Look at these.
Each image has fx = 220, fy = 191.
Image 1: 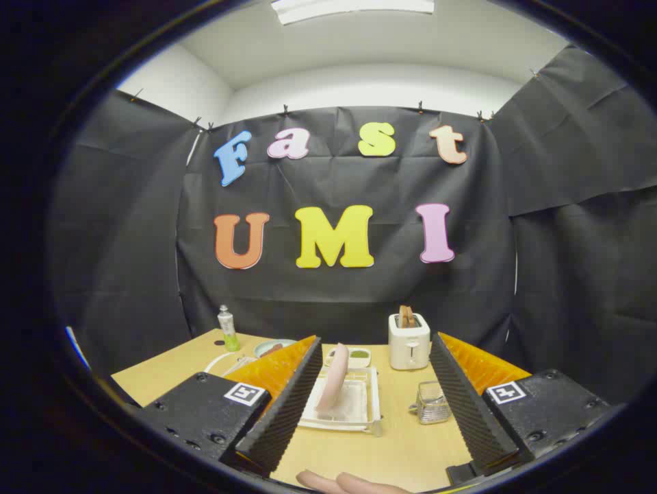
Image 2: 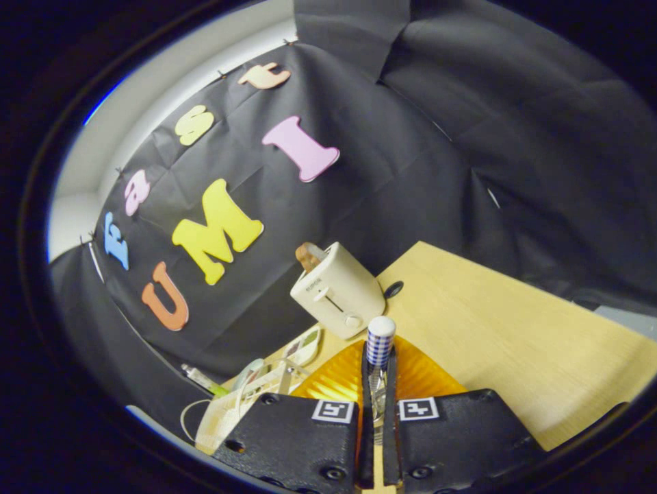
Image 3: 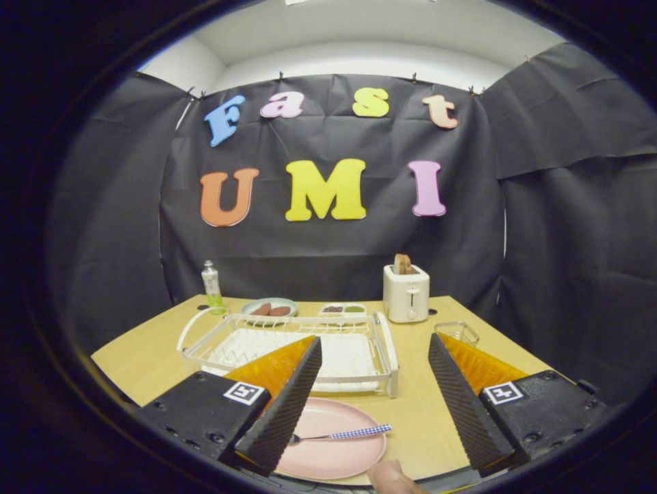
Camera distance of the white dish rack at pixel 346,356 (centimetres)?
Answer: Around 42.8 cm.
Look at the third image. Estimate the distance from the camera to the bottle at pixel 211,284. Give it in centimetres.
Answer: Around 68.0 cm.
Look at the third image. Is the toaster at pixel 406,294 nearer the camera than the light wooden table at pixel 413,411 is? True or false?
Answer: False.
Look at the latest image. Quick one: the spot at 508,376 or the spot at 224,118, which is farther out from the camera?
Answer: The spot at 224,118.
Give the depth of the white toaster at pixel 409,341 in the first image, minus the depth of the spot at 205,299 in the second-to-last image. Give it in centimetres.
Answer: -21.2 cm.
